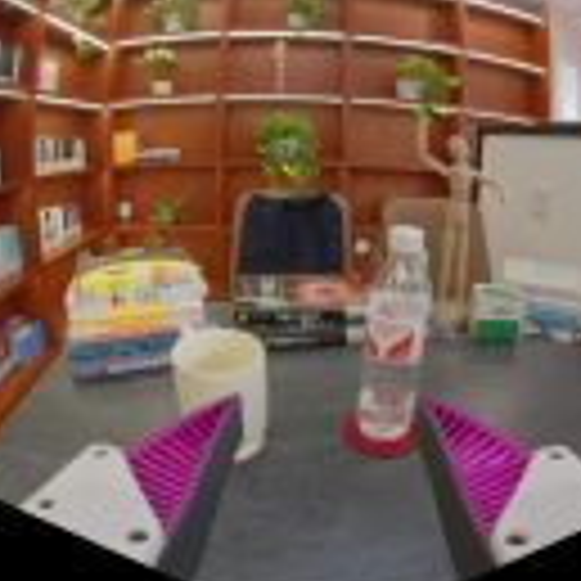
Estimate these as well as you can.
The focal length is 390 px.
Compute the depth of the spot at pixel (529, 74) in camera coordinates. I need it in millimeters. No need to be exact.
around 2288 mm
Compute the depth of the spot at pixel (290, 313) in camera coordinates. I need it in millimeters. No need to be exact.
around 617 mm
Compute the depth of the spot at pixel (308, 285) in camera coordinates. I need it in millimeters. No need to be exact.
around 702 mm
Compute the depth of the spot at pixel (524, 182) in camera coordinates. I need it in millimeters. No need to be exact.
around 1138 mm
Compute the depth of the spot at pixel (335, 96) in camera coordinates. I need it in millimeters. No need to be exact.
around 2261 mm
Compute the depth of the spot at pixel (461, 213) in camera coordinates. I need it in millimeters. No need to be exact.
around 605 mm
